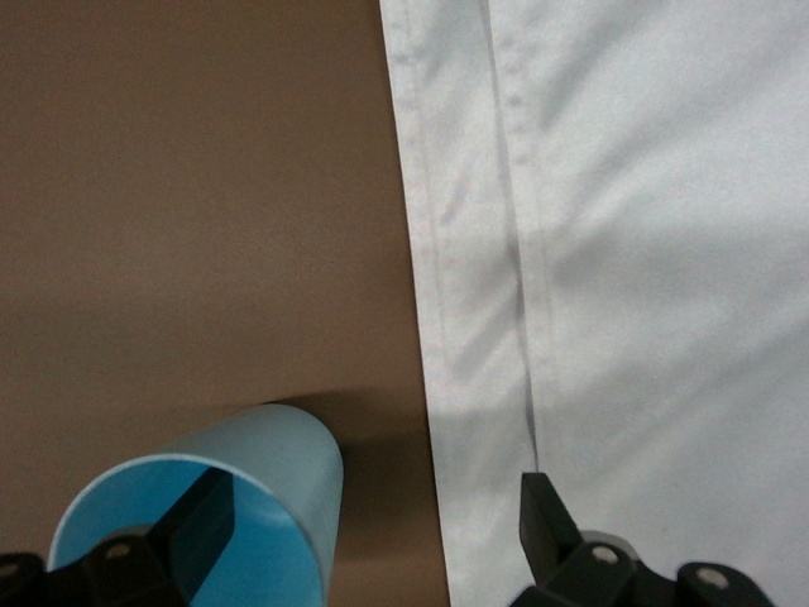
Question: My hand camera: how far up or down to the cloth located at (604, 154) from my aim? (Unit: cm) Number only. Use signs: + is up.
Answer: 12

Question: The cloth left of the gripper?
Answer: No.

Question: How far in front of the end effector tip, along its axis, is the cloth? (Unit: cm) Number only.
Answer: 4

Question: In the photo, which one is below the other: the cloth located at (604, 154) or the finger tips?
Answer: The finger tips.

